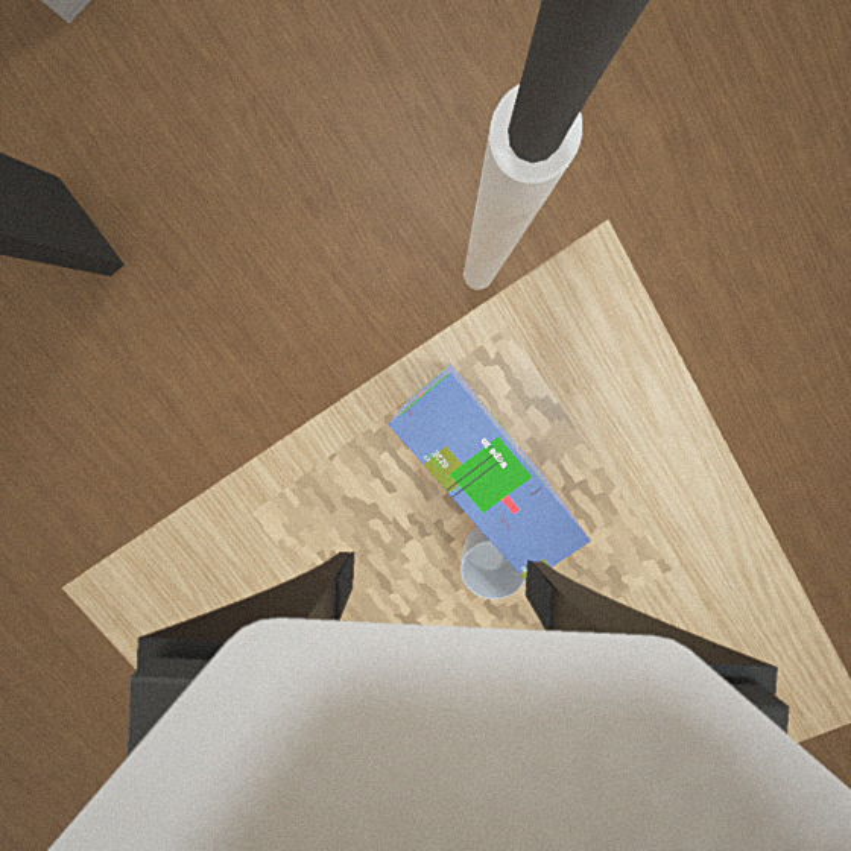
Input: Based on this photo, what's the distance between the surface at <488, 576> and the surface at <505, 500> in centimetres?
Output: 19.8
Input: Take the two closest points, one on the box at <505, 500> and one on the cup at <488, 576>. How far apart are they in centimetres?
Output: 0.9
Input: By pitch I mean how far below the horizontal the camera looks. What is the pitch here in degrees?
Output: 77
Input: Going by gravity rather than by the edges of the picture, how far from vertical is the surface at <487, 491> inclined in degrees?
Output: 90
